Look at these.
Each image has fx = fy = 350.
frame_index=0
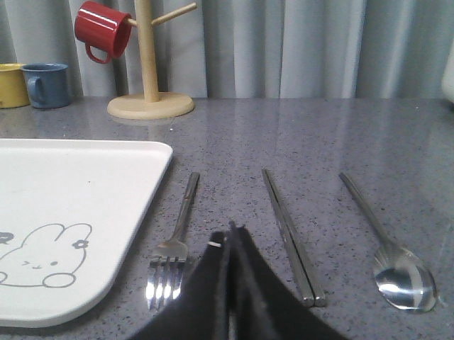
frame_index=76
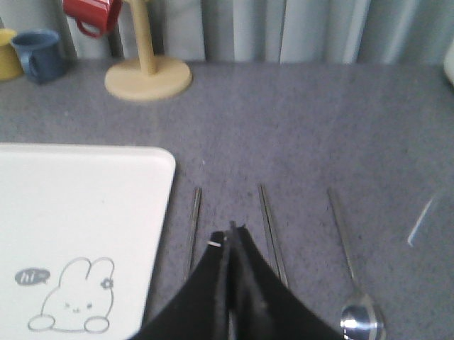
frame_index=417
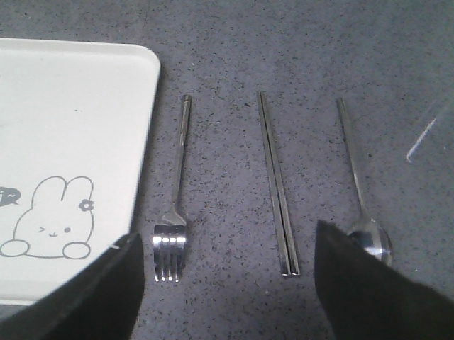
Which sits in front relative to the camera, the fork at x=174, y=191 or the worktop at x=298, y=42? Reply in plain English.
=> Weighing the fork at x=174, y=191 against the worktop at x=298, y=42 for camera distance, the nearer is the fork.
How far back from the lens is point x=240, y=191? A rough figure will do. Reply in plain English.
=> The scene depth at point x=240, y=191 is 301 millimeters.
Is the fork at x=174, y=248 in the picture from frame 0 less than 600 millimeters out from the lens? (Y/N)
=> Y.
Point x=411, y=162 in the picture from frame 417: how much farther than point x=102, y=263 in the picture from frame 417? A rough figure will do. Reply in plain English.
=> The depth of point x=411, y=162 in the picture from frame 417 minus the depth of point x=102, y=263 in the picture from frame 417 comes out to 229 millimeters.
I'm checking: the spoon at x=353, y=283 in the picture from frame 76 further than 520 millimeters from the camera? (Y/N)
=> N.
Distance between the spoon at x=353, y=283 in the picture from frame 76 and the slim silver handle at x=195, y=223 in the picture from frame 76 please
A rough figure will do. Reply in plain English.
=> Straight-line distance, the spoon at x=353, y=283 in the picture from frame 76 to the slim silver handle at x=195, y=223 in the picture from frame 76: 166 millimeters.
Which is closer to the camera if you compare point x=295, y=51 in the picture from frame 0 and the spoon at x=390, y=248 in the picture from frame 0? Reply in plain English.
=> Comparing how far point x=295, y=51 in the picture from frame 0 and the spoon at x=390, y=248 in the picture from frame 0 are from the camera, the nearer is the spoon at x=390, y=248 in the picture from frame 0.
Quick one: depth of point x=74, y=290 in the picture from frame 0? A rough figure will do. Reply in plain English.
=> From the look of it, point x=74, y=290 in the picture from frame 0 is 221 millimeters from the camera.
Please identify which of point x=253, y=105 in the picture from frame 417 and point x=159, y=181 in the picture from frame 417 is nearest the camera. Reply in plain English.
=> Of point x=253, y=105 in the picture from frame 417 and point x=159, y=181 in the picture from frame 417, the shallower in depth is point x=159, y=181 in the picture from frame 417.
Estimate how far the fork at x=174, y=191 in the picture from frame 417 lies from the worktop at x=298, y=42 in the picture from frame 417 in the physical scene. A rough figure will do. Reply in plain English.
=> The Euclidean distance from the worktop at x=298, y=42 in the picture from frame 417 to the fork at x=174, y=191 in the picture from frame 417 measures 238 millimeters.
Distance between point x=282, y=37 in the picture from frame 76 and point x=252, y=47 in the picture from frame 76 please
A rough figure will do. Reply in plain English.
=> In the real scene, point x=282, y=37 in the picture from frame 76 and point x=252, y=47 in the picture from frame 76 are separated by 58 millimeters, point to point.
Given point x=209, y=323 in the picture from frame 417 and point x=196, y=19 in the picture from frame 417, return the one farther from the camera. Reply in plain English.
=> Ranking point x=209, y=323 in the picture from frame 417 and point x=196, y=19 in the picture from frame 417 by depth, the farther comes out as point x=196, y=19 in the picture from frame 417.
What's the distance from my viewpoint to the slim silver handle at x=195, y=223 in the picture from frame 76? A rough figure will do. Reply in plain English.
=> The z-distance from the camera to the slim silver handle at x=195, y=223 in the picture from frame 76 is 377 millimeters.
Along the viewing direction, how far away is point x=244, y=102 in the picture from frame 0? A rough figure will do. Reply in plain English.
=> The range from the camera to point x=244, y=102 in the picture from frame 0 is 661 millimeters.
